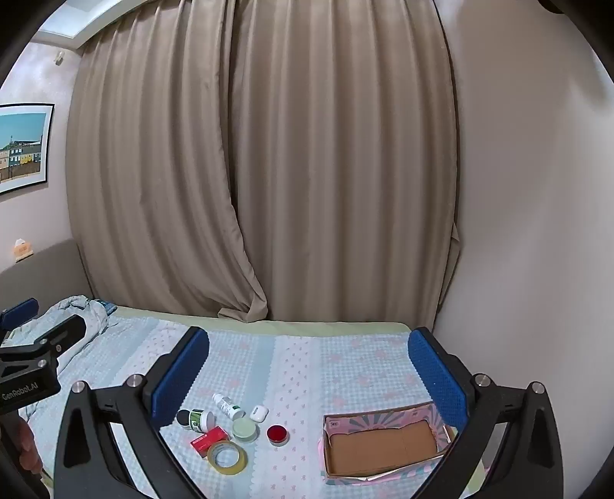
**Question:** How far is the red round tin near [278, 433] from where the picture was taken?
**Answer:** About 46.7 centimetres

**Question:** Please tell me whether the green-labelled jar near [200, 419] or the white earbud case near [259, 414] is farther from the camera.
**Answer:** The white earbud case

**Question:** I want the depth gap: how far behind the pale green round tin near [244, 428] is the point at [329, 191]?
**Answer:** About 38.3 centimetres

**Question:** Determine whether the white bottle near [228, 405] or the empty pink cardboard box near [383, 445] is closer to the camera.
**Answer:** The empty pink cardboard box

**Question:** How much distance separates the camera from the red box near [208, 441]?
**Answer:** About 42.4 centimetres

